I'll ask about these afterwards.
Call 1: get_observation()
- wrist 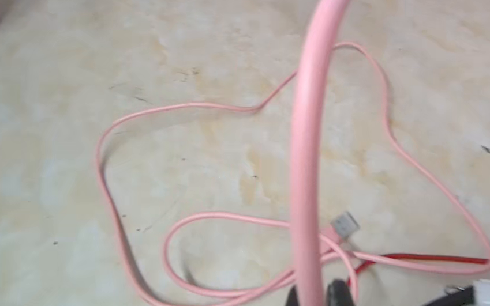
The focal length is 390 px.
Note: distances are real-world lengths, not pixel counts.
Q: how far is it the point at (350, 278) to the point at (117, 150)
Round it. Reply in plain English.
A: They're about 22 centimeters apart.
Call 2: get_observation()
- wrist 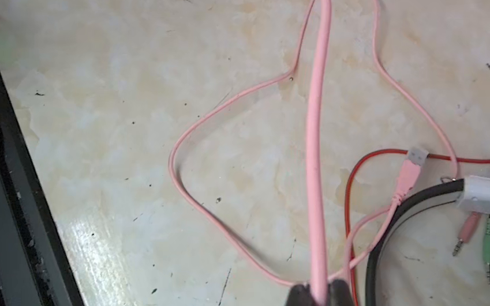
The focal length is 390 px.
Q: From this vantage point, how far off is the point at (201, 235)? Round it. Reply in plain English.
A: 35 centimeters from the camera.
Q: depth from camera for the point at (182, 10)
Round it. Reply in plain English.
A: That's 41 centimeters.
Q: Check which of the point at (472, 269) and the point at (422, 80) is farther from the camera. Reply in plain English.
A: The point at (422, 80).
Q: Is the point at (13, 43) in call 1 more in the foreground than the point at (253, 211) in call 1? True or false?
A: False.
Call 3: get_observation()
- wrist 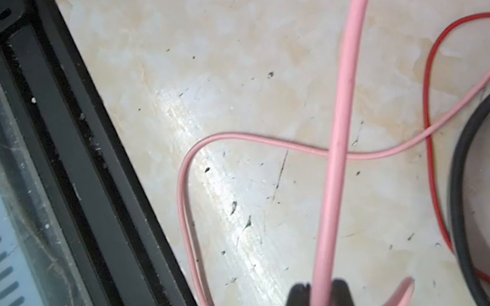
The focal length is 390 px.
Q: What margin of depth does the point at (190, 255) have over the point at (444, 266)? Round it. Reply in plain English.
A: The gap is 5 centimeters.
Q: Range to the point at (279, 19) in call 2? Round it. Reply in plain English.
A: It's 40 centimeters away.
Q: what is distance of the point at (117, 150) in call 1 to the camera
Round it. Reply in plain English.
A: The depth is 37 centimeters.
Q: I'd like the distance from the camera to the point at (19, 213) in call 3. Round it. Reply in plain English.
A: Somewhere near 32 centimeters.
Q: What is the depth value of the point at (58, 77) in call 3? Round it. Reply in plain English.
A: It's roughly 33 centimeters from the lens.
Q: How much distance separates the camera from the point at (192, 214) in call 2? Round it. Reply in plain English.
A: That's 35 centimeters.
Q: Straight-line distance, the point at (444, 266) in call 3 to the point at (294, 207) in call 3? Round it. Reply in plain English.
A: I get 10 centimeters.
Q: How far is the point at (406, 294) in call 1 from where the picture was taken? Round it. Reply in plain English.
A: It's about 27 centimeters away.
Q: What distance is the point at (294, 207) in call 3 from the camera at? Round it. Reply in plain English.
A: Approximately 27 centimeters.
